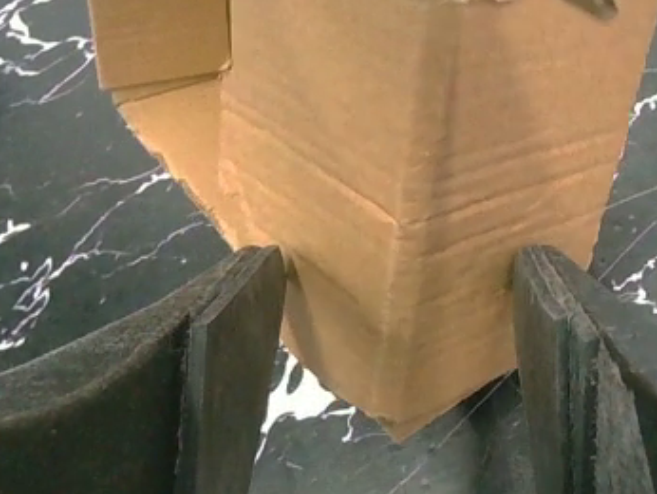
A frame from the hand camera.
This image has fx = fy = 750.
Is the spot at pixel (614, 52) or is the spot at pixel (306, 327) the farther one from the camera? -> the spot at pixel (306, 327)
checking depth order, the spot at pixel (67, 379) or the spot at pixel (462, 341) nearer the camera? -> the spot at pixel (67, 379)
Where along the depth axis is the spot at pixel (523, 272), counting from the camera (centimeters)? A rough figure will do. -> 13 cm
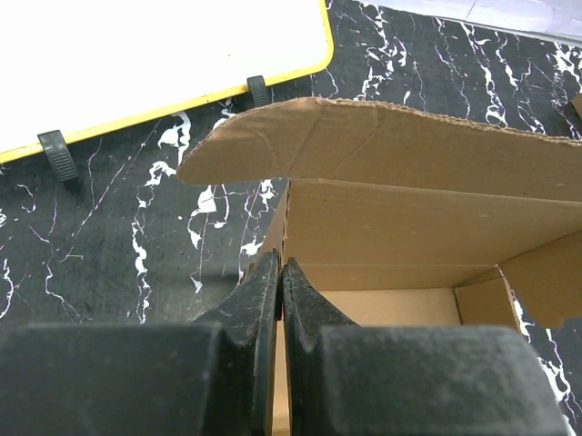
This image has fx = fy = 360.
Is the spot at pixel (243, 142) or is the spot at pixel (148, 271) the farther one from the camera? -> the spot at pixel (148, 271)
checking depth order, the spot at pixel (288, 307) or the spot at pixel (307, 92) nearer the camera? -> the spot at pixel (288, 307)
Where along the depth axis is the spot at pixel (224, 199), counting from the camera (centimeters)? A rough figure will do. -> 27 cm
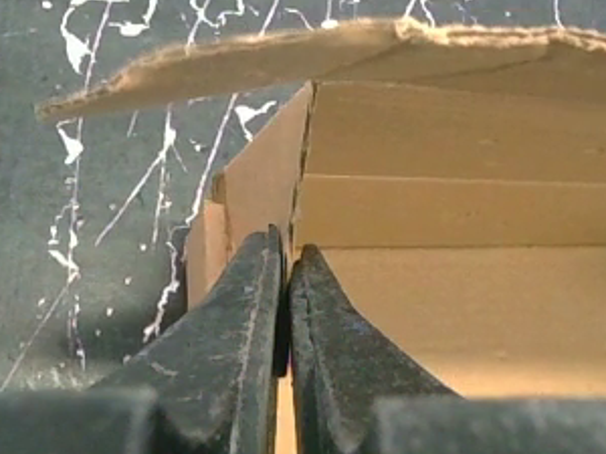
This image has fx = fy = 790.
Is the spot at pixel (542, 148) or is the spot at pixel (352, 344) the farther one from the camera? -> the spot at pixel (542, 148)
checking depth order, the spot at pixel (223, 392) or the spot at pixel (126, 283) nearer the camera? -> the spot at pixel (223, 392)
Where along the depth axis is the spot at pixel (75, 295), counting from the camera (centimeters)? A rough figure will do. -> 24 cm
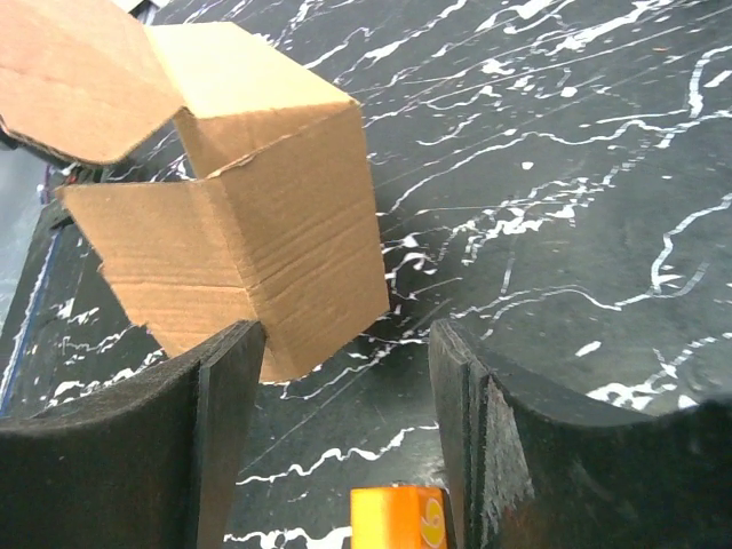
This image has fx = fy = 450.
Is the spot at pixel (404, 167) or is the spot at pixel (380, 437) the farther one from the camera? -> the spot at pixel (404, 167)
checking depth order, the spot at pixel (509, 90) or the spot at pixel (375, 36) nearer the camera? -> the spot at pixel (509, 90)
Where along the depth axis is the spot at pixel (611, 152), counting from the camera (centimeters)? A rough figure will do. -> 22 cm
